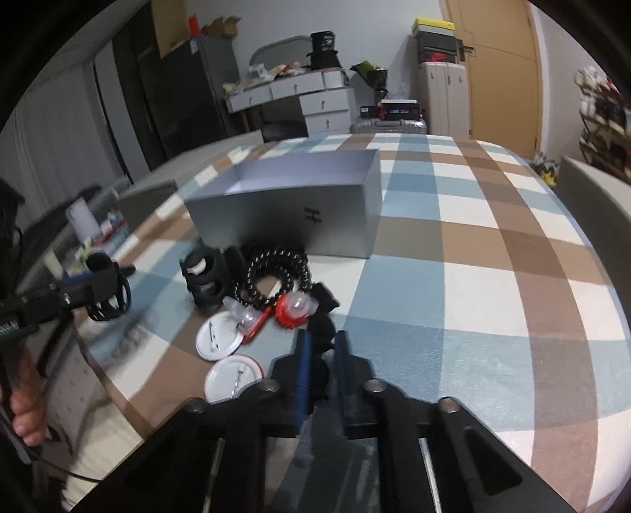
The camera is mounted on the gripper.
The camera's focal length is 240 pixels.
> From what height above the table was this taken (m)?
It's 0.129 m up.
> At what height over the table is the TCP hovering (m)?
The tips are 0.016 m up.
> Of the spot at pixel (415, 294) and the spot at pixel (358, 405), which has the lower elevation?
The spot at pixel (415, 294) is lower.
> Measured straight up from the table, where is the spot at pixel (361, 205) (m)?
It's 0.048 m up.
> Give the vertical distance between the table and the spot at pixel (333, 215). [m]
Its height is 0.040 m.
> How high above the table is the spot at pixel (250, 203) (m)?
Its height is 0.052 m.
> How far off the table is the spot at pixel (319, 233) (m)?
It's 0.024 m up.
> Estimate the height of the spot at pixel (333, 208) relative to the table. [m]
It's 0.046 m up.
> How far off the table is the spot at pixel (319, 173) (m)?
It's 0.037 m up.
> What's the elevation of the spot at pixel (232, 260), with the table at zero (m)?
Its height is 0.029 m.
